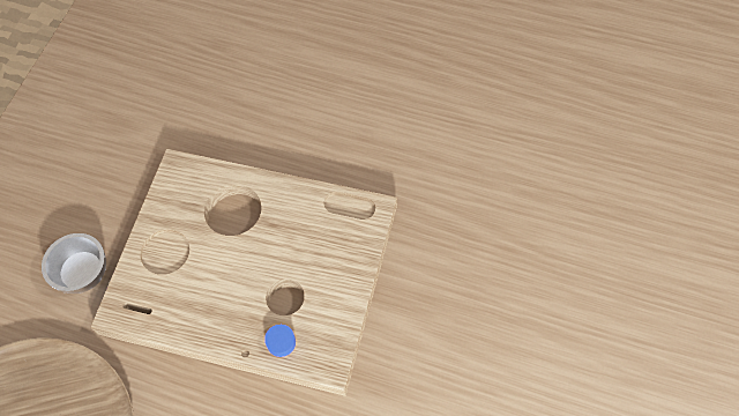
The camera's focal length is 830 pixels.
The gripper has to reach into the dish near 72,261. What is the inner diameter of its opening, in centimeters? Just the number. 4.7
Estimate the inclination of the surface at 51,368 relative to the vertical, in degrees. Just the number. 87
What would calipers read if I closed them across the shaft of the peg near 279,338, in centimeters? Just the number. 2.4
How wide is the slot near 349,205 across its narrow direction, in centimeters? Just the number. 2.2
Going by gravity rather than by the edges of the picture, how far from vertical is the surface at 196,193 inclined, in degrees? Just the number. 90
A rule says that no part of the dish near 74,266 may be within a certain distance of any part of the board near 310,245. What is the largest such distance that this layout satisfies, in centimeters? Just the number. 1.0
